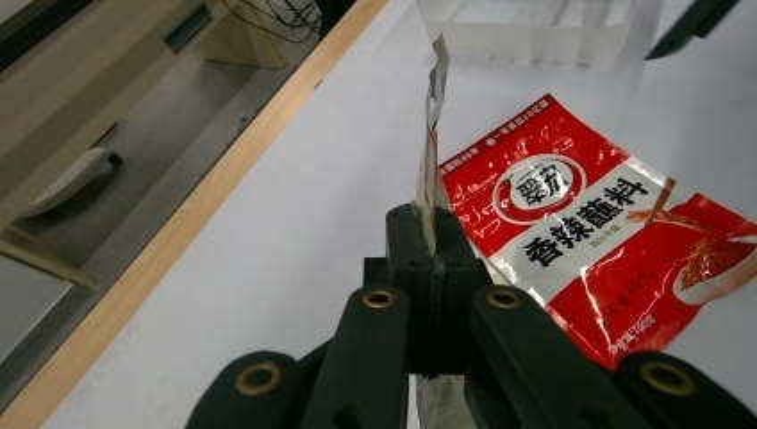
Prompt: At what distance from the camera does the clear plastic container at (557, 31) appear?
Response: 39.5 cm

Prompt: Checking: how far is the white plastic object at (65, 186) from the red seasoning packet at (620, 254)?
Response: 190.9 cm

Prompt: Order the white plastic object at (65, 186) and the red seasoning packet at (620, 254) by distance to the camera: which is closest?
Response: the red seasoning packet

